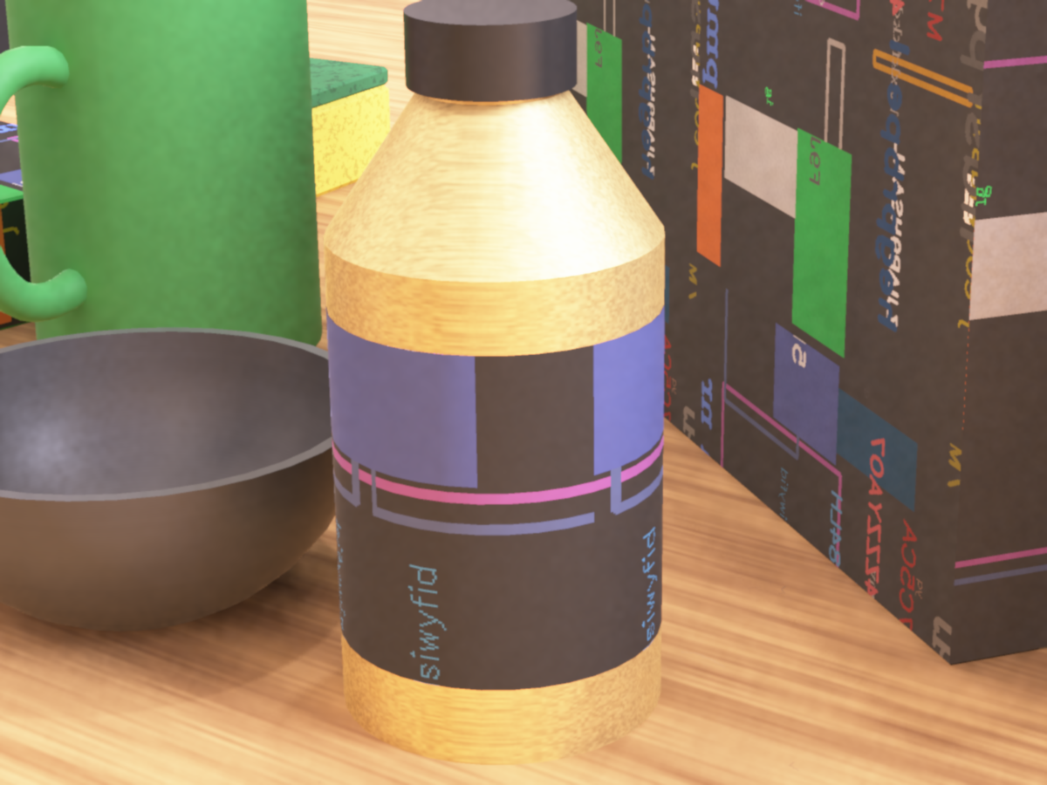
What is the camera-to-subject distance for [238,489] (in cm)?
42.7

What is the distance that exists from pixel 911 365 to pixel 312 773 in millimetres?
139

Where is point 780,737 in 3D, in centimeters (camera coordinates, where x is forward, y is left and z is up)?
(41.5, -4.7, -6.3)

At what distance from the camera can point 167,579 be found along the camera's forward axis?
43.3cm

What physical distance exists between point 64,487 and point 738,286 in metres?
0.158

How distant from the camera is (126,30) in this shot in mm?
565

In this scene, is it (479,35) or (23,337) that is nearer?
(479,35)

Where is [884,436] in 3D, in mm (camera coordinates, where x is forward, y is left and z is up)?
(454, -72, -9)

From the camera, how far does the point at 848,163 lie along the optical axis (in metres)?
0.454

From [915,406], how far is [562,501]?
86mm

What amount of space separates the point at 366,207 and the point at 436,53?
2.9 centimetres

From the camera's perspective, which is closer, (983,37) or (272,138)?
(983,37)

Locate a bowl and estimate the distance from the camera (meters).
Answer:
(158,440), 0.511 meters

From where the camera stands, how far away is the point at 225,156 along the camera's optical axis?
1.908 feet

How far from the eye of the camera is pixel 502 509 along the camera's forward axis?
1.277 ft

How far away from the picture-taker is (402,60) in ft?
3.237

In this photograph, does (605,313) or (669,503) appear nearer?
(605,313)

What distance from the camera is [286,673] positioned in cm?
44.1
